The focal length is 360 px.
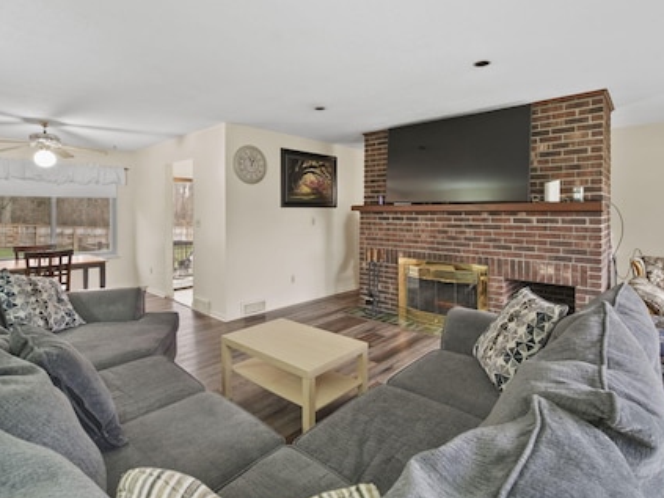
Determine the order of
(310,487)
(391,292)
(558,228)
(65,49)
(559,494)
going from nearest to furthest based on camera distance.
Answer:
(559,494) → (310,487) → (65,49) → (558,228) → (391,292)

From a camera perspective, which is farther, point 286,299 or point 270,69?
point 286,299

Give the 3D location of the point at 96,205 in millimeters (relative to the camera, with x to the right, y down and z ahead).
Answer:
(-3547, -708, 5676)

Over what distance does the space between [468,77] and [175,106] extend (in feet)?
8.41

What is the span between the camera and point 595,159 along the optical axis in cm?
280

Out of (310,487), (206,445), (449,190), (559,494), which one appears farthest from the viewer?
(449,190)

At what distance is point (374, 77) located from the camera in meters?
2.54

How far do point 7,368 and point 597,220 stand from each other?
352cm

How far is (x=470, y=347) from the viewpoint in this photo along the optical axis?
2.04m

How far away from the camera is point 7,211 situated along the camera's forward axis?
4947 mm

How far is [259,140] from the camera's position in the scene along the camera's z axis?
425cm

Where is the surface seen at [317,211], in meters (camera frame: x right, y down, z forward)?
(-0.17, -0.55, 5.03)

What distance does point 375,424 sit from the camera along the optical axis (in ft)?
4.67

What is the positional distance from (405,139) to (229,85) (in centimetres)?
192

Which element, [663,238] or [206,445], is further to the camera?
[663,238]

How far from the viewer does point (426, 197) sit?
12.2ft

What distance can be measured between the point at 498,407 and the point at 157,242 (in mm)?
5433

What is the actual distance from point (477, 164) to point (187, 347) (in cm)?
314

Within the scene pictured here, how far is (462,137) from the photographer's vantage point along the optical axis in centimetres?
340

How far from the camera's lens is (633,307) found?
1.45 m

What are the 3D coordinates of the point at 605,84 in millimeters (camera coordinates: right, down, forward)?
(2048, -1239, 2506)

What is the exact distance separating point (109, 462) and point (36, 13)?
2.06 meters

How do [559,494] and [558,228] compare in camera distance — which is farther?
[558,228]
